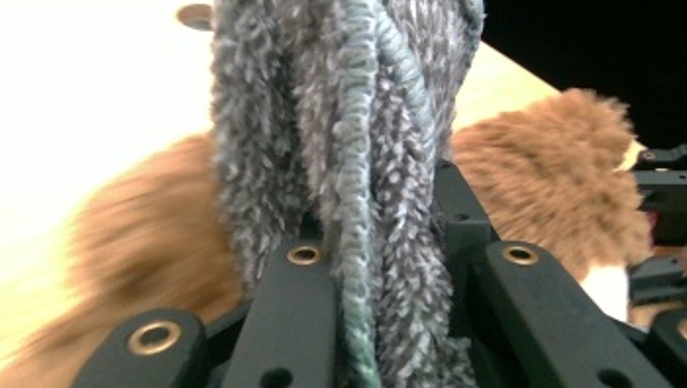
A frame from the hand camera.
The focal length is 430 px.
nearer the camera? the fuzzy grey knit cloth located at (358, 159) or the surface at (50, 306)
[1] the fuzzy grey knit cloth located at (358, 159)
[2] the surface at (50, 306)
1
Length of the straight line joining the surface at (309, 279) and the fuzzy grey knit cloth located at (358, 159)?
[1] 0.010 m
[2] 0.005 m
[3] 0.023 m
3
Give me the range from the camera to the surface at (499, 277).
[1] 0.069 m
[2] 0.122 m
1
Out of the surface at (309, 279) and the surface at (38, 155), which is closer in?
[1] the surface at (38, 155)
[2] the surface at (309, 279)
2
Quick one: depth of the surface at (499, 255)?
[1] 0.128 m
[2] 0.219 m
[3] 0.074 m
3
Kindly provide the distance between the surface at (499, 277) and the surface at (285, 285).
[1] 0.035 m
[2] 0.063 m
1
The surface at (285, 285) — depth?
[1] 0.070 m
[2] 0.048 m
1
